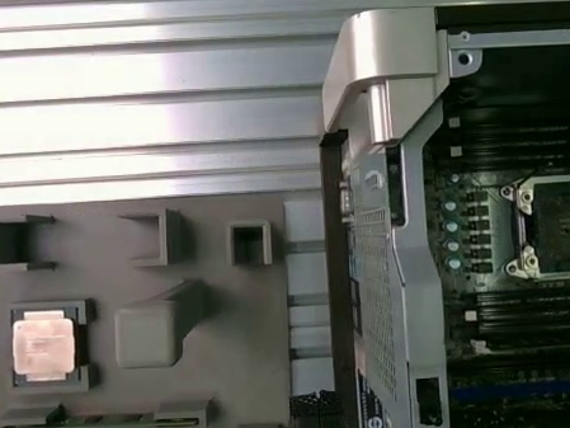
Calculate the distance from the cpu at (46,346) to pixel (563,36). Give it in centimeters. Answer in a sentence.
From the cpu at (46,346) to pixel (563,36) it is 36.2 centimeters.

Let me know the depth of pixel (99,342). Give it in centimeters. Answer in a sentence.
The camera is separated from pixel (99,342) by 36.9 centimeters.

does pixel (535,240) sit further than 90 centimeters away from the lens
Nope.

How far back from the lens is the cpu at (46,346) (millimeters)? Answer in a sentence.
The depth of the cpu at (46,346) is 353 millimeters.

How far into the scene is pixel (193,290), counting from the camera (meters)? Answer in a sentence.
From the lens, pixel (193,290) is about 0.344 meters away.

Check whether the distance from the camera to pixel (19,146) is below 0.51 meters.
Yep.

